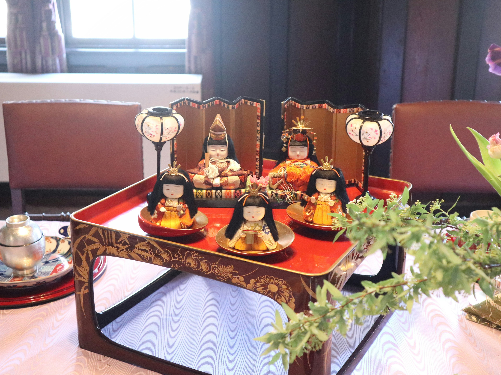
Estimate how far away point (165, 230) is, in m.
0.867
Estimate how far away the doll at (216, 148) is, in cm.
113.0
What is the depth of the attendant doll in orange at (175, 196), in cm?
89.5
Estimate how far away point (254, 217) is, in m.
0.817
